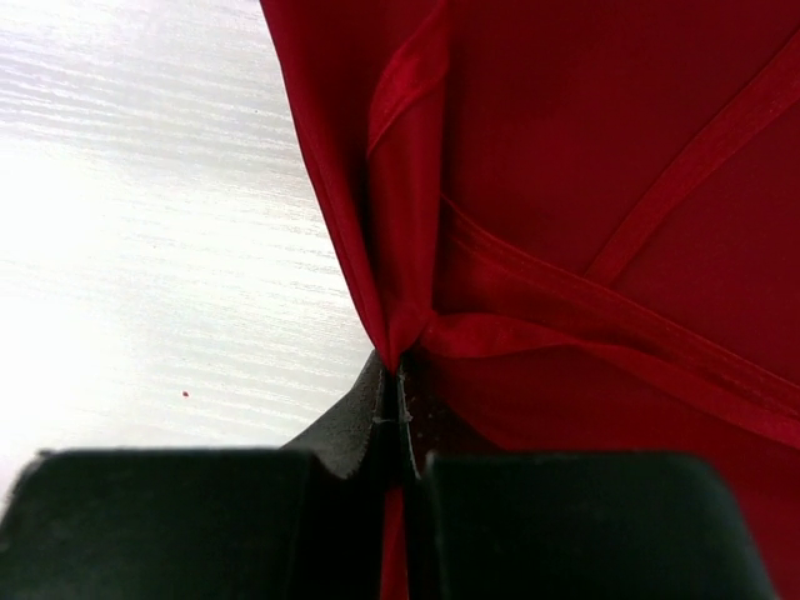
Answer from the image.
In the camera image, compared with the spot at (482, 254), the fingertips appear lower.
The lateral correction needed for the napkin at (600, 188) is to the right.
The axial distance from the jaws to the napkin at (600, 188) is 3.0 centimeters.
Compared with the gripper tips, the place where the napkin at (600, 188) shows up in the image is higher.
